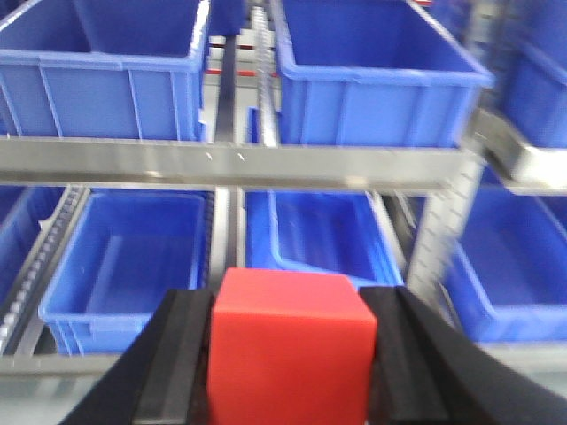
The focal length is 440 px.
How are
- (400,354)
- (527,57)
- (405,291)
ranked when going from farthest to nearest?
1. (527,57)
2. (405,291)
3. (400,354)

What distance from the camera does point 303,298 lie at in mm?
95

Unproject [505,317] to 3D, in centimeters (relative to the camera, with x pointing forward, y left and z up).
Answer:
(95.7, -48.4, -26.4)

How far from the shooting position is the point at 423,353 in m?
0.08

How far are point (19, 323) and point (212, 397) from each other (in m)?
1.18

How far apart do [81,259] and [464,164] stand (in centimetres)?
92.2

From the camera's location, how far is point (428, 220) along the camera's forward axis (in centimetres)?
85.4

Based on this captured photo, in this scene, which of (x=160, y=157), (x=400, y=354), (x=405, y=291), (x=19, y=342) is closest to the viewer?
(x=400, y=354)

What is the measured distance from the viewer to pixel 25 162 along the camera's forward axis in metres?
0.71

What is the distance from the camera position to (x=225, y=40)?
126.9 centimetres

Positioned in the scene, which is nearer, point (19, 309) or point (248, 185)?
point (248, 185)

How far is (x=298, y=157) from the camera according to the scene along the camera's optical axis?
75.0cm

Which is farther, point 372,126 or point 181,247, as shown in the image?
point 181,247

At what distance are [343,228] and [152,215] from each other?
0.56 metres

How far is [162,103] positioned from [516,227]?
116.5 cm

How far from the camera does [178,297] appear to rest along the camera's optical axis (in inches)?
4.05

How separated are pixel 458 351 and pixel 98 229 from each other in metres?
1.22

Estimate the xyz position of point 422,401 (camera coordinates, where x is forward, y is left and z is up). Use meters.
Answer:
(0.075, -0.024, -0.035)

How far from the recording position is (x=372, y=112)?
76.9cm

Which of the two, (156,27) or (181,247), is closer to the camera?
(156,27)

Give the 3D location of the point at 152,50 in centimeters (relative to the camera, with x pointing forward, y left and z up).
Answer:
(118.3, 34.8, 39.3)

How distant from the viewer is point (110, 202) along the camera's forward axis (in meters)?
1.24

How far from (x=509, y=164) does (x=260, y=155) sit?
46.0 centimetres
